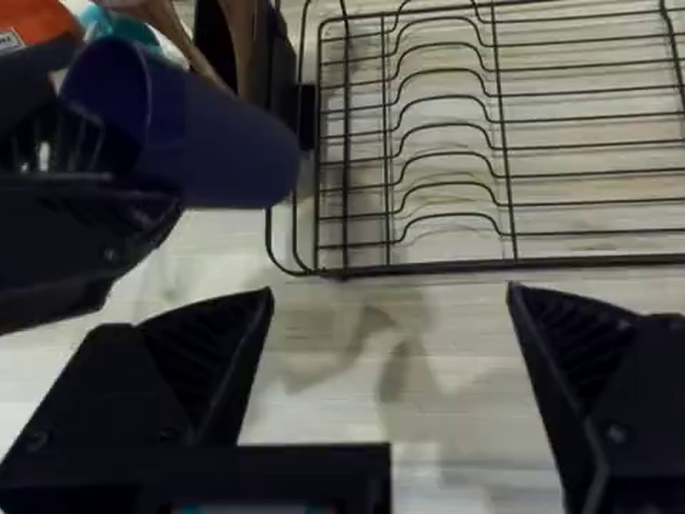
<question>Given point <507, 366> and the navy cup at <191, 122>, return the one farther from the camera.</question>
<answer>Point <507, 366>.</answer>
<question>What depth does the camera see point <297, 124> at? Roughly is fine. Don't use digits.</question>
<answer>Forty-eight centimetres.</answer>
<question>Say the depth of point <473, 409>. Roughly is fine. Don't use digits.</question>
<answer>Forty-two centimetres.</answer>
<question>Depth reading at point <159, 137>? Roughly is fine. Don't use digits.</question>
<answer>Twenty-two centimetres.</answer>
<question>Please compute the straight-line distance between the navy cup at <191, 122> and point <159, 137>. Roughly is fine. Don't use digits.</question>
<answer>Two centimetres.</answer>
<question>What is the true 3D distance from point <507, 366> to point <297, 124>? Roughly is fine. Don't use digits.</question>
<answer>Twenty-eight centimetres.</answer>
